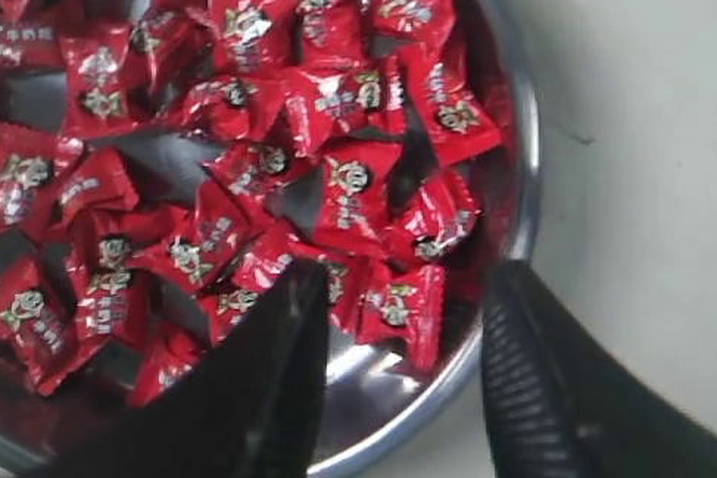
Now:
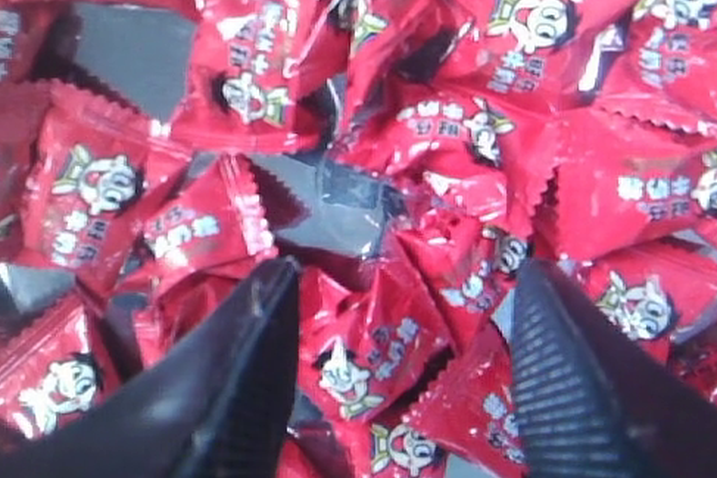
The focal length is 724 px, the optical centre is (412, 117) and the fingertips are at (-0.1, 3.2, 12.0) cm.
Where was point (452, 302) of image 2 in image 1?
[236, 192]
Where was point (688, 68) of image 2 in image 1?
[326, 30]
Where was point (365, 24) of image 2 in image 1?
[148, 43]
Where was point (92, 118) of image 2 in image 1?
[19, 138]
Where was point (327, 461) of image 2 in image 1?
[196, 330]
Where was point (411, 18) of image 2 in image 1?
[177, 37]
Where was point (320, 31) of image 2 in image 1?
[126, 52]
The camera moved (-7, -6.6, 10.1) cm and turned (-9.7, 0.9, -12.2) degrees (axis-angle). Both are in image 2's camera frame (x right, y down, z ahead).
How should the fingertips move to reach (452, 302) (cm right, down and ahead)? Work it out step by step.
In image 1: (236, 192)
Lens distortion: small
Corrected for the turn = (236, 192) rotated by (9.7, -0.9, 12.2) degrees = (225, 30)
Shift in y = 30 − 302 = -272 px
Pixels from centre = 30 − 117 = -87 px
Depth = (focal length × move down − pixels from centre × move ahead) ÷ shift = (724 × (-6.6) − (-87) × 10.1) ÷ (-272) = (-4778.4 − (-878.7)) ÷ (-272) = -3899.7 ÷ (-272) = 14.3 cm
Right of the camera = (x − centre x) × depth ÷ focal length = (452 − 412) × 14.3 ÷ 724 = 0.8 cm
Down from the camera = (y − centre y) × depth ÷ focal length = (302 − 117) × 14.3 ÷ 724 = 3.7 cm
From the fingertips = (right, down, depth) − fingertips = (0.8, 3.7, 14.3) − (-0.1, 3.2, 12.0) = (0.9, 0.5, 2.3) cm
If I closed now, would that point be between the fingertips? no
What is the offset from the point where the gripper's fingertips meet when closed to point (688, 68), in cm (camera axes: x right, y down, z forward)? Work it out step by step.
In image 1: (326, 30)
Lens distortion: small
Corrected for the turn = (326, 30) rotated by (9.7, -0.9, 12.2) degrees = (346, -116)
Shift in x = 346 − 688 = -342 px
Pixels from centre = 346 − 412 = -66 px
Depth = (focal length × move right − pixels from centre × move ahead) ÷ shift = (724 × (-7) − (-66) × 10.1) ÷ (-342) = (-5068 − (-666.6)) ÷ (-342) = -4401.4 ÷ (-342) = 12.9 cm
Right of the camera = (x − centre x) × depth ÷ focal length = (688 − 412) × 12.9 ÷ 724 = 4.9 cm
Down from the camera = (y − centre y) × depth ÷ focal length = (68 − 117) × 12.9 ÷ 724 = -0.9 cm
From the fingertips = (right, down, depth) − fingertips = (4.9, -0.9, 12.9) − (-0.1, 3.2, 12.0) = (5.0, -4.1, 0.9) cm
If I closed now, would that point be between the fingertips? no
